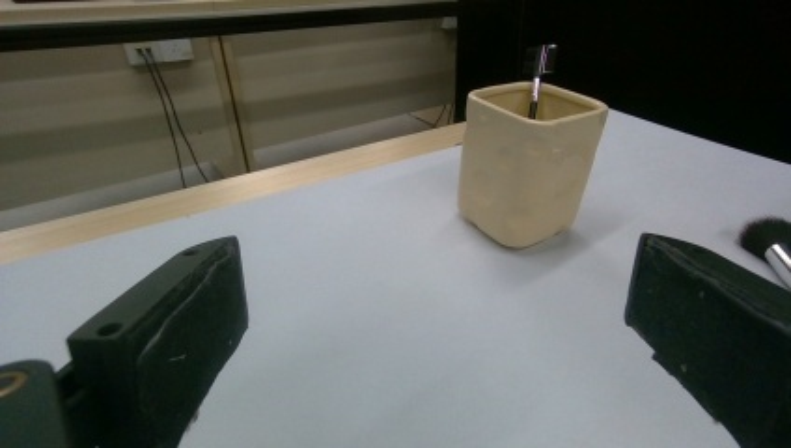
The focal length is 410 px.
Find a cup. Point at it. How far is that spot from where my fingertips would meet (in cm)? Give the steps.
Where the fingertips would meet: pixel (430, 251), depth ~ 11.4 cm
Cup: pixel (528, 155), depth ~ 27.3 cm
Forward = object depth - fingertip depth = 27.3 - 11.4 = 15.9 cm
Right of the fingertips ~ 8.0 cm
Down from the fingertips ~ -5.4 cm
Distance = sqrt(forward**2 + right**2 + down**2) = sqrt(15.9**2 + 8.0**2 + (-5.4)**2) = 18.6 cm
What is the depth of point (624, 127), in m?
0.554
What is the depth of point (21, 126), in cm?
107.2
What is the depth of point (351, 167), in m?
0.490
